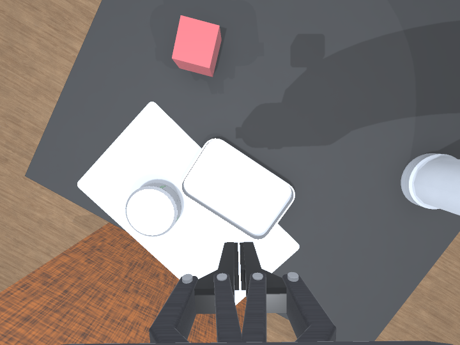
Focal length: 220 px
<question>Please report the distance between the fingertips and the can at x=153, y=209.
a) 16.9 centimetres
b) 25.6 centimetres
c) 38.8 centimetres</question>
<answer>b)</answer>
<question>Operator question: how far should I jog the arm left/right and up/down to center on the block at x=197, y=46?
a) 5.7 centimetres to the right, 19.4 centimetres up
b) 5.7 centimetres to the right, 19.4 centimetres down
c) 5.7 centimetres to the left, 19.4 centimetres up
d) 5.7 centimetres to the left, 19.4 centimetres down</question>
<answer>c)</answer>
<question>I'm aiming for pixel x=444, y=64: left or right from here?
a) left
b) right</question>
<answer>b)</answer>
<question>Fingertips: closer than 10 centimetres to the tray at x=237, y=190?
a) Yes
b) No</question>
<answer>b)</answer>
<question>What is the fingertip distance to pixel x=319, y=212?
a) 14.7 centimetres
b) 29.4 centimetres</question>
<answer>b)</answer>
